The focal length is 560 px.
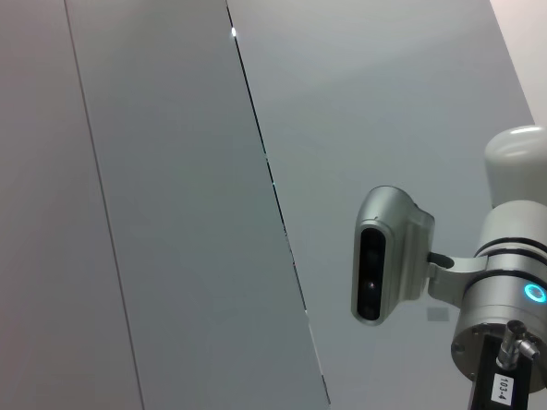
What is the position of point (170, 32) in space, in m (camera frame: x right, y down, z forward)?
(-0.146, -0.244, 0.803)

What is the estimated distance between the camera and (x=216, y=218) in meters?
0.761

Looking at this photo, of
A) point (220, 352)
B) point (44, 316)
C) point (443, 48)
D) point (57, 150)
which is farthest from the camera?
point (443, 48)

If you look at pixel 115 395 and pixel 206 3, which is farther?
pixel 206 3

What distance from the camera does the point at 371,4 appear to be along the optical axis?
860 mm

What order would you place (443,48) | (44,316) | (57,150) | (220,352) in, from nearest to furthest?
(44,316), (57,150), (220,352), (443,48)

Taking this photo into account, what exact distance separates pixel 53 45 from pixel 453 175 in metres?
0.549

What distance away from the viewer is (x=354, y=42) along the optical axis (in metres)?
0.872

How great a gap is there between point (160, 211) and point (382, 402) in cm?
45.6

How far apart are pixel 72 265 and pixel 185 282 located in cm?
16.6

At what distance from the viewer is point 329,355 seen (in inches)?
34.95

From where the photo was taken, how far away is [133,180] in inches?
25.03

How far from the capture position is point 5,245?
46.1 cm

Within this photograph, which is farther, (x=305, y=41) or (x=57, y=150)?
(x=305, y=41)

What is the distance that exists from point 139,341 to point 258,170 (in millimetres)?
407

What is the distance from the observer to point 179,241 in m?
0.674

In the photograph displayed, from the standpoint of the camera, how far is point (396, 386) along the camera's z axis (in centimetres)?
84.2

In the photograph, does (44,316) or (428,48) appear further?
(428,48)

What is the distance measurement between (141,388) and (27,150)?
250 mm

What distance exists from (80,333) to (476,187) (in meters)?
0.563

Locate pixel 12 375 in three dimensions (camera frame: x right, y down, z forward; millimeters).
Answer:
(-200, 131, 431)

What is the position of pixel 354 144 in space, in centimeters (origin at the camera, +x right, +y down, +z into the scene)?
(12.5, -9.4, 87.2)

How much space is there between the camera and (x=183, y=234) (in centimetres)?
68.4
